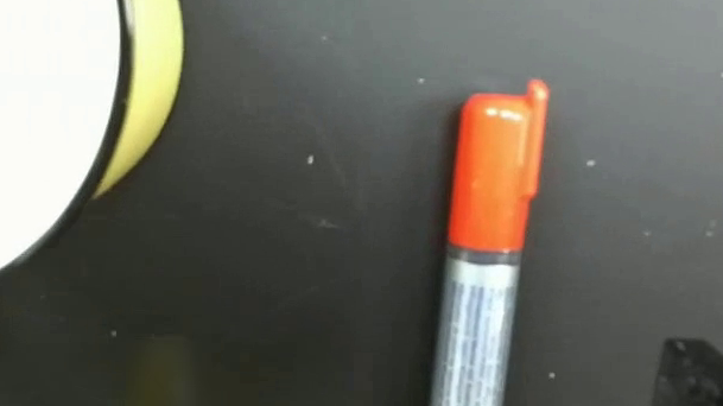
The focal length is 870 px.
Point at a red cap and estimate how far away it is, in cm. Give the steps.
Pixel: (499, 158)
Endpoints: (487, 251), (506, 95)
Size in pixels = √((506 - 487)² + (251 - 95)²) = 157 px
Real size ≈ 3.7 cm
Depth = focal length · real size / size in pixels = 870 · 3.7 / 157 = 20.5 cm
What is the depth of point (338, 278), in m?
0.233
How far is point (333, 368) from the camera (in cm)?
24.0
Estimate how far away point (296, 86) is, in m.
0.221
